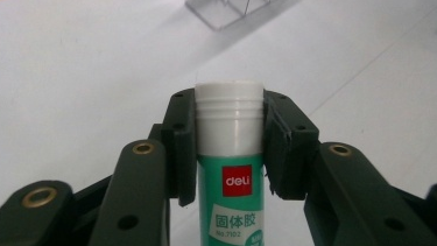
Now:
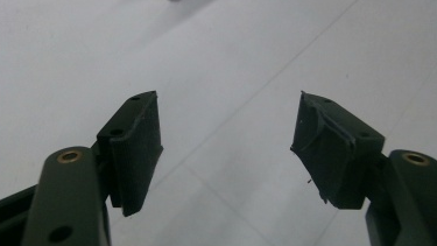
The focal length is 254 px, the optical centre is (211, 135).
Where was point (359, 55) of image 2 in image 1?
[375, 113]
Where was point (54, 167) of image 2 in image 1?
on the gripper
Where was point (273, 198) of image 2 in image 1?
[289, 240]
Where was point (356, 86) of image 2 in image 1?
[369, 144]
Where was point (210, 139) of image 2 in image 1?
hidden
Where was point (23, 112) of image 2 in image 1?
[75, 130]
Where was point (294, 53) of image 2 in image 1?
[319, 103]
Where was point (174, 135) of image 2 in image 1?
hidden
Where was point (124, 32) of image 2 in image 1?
[167, 58]
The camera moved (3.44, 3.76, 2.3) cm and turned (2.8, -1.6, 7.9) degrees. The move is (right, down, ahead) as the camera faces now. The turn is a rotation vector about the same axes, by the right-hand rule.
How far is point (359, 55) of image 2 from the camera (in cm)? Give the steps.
Match in image 1: (375, 113)
Lens distortion: small
With the camera's turn undone = (375, 113) rotated by (-2.8, 1.6, -7.9) degrees = (380, 102)
Shift in y = 102 - 55 = 47 px
Pixels from centre = 102 - 135 = -33 px
Depth = (focal length * move down - pixels from centre * move ahead) / shift = (254 * 3.76 - (-33) * 2.3) / 47 = (955.04 - (-75.9)) / 47 = 1030.94 / 47 = 21.9 cm
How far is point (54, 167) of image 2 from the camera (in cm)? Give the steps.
Match in image 1: it moves with the camera, so can't triangulate
Estimated depth: about 7.2 cm
